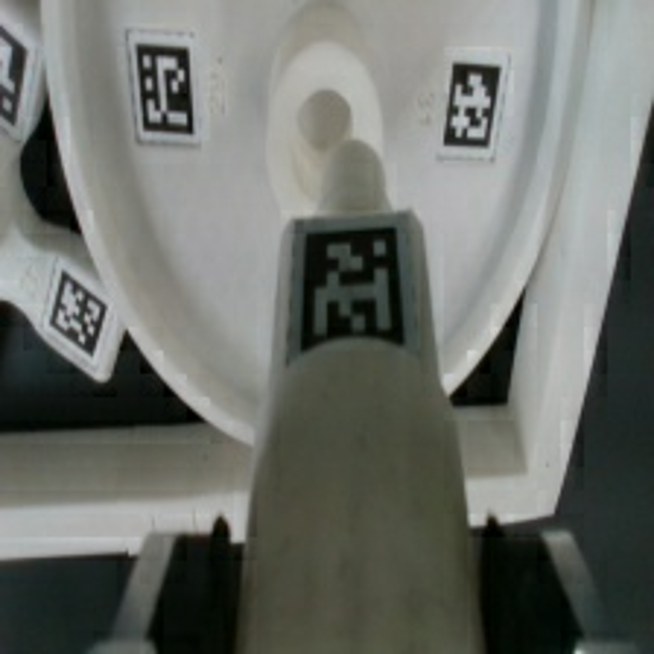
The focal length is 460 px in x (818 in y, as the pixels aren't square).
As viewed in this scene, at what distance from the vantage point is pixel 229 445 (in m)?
0.240

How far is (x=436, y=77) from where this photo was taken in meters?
0.188

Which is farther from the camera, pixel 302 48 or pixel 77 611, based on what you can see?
pixel 77 611

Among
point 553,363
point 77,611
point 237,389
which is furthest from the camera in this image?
point 77,611

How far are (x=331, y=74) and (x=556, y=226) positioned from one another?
0.352 ft

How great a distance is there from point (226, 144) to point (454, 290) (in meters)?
0.112

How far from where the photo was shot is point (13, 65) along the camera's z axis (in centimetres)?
17.2

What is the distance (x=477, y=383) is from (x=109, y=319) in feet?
0.605

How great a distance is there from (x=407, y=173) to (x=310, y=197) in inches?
1.82

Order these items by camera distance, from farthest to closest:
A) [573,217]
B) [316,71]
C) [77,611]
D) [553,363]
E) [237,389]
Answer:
[77,611]
[237,389]
[553,363]
[573,217]
[316,71]

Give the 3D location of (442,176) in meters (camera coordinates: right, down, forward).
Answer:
(0.049, -0.036, 0.203)

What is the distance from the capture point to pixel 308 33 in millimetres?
167

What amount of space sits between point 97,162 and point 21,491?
0.110 metres

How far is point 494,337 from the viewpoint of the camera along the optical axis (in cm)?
21.5

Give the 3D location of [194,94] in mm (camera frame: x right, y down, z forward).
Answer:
(-55, -51, 185)

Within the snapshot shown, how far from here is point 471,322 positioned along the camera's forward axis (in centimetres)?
22.0

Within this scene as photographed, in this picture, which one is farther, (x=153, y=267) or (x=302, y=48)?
(x=153, y=267)

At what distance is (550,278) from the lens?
0.206 m

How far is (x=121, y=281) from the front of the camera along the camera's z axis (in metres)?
0.197

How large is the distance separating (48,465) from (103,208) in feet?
0.311

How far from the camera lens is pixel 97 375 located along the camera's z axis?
0.221 m

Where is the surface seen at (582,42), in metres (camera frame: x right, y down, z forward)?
(0.095, -0.060, 0.175)

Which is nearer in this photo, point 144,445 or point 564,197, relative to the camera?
point 564,197
